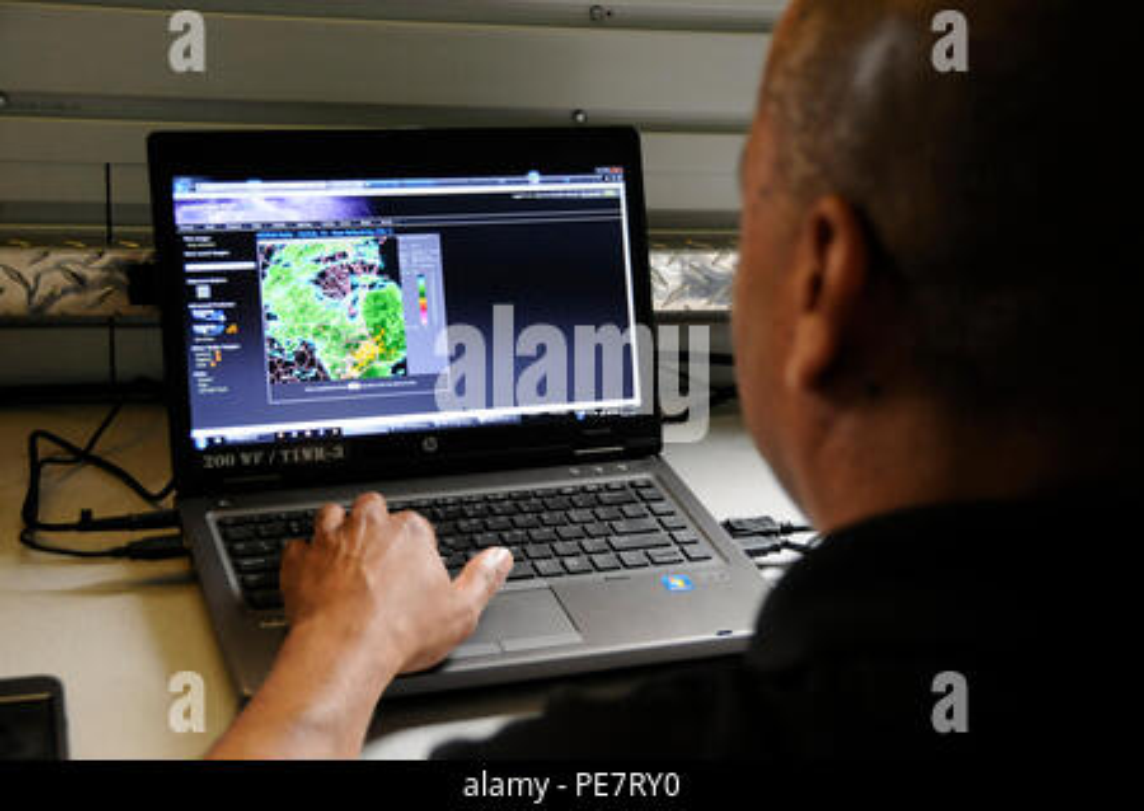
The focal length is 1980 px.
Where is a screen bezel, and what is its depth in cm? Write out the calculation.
Position in the image: (397, 163)
Opposite edges: (158, 245), (652, 326)
Size in the image = √((652 - 158)² + (326 - 245)²) = 501 px
True size ≈ 32.0 cm
Depth = focal length × true size / size in the image = 1980 × 32.0 / 501 = 126.5 cm
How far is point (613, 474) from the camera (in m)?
1.286
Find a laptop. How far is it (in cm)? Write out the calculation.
Position in the image: (433, 387)
Opposite edges: (158, 133), (733, 652)
Size in the image = √((733 - 158)² + (652 - 133)²) = 775 px
True size ≈ 48.7 cm
Depth = focal length × true size / size in the image = 1980 × 48.7 / 775 = 124.4 cm
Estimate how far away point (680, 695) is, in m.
0.848
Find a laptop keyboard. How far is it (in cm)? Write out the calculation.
Position in the image: (502, 524)
Opposite edges: (227, 545), (690, 524)
Size in the image = √((690 - 227)² + (545 - 524)²) = 463 px
True size ≈ 28.0 cm
Depth = focal length × true size / size in the image = 1980 × 28.0 / 463 = 119.7 cm
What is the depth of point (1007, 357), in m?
0.837
